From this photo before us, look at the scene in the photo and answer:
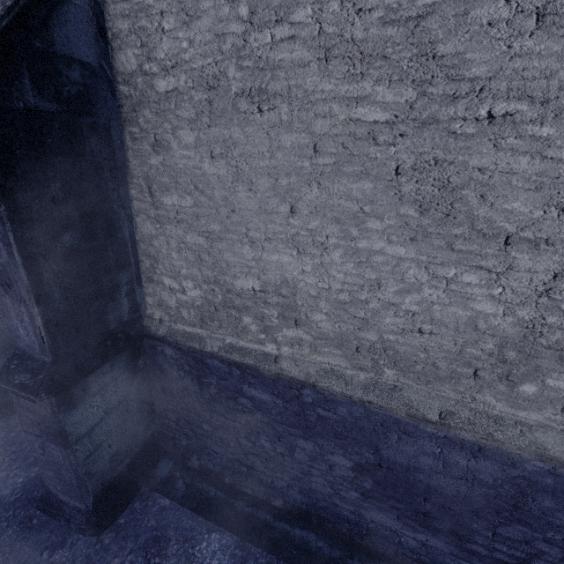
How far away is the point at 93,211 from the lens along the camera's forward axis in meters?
2.80

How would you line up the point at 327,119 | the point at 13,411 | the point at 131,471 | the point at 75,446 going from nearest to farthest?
the point at 327,119, the point at 75,446, the point at 131,471, the point at 13,411

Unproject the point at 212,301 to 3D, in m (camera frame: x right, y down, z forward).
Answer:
(-0.79, 0.23, 3.23)

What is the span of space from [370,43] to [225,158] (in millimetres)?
1380

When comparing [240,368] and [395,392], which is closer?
[395,392]

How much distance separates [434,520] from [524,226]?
3.08 m

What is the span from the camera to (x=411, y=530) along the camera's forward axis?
319 centimetres

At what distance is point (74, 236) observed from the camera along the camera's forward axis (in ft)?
8.79

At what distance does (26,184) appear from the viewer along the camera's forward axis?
88.7 inches

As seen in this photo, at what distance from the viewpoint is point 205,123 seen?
2.52 m

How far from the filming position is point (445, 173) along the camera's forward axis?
6.50 ft

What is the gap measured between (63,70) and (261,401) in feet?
11.9

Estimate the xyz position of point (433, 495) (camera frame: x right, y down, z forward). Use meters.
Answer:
(1.52, 2.15, 2.83)

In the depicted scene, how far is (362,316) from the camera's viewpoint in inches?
102

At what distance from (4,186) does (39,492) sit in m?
4.31

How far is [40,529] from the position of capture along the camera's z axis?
11.7 ft

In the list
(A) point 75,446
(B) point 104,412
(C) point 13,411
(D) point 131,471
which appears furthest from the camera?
(C) point 13,411

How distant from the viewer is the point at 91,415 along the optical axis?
3148 millimetres

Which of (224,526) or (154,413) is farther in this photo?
(154,413)

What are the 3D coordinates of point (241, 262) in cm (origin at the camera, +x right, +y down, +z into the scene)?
(-42, -20, 289)

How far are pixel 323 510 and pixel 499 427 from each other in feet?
7.85

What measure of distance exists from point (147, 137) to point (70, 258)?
139 cm
